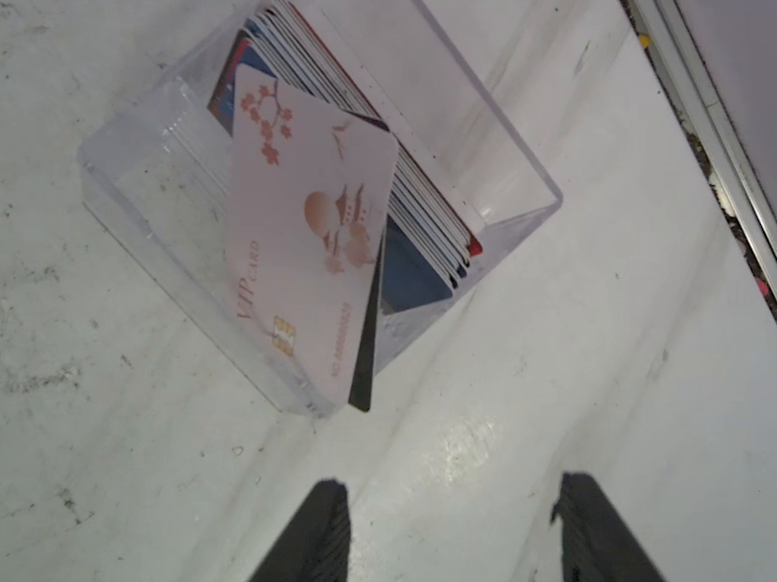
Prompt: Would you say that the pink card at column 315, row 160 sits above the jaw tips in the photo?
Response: yes

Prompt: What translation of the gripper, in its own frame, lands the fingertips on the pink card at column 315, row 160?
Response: left 3.6 cm / up 4.0 cm / forward 6.4 cm

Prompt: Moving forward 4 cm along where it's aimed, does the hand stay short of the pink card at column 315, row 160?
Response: yes

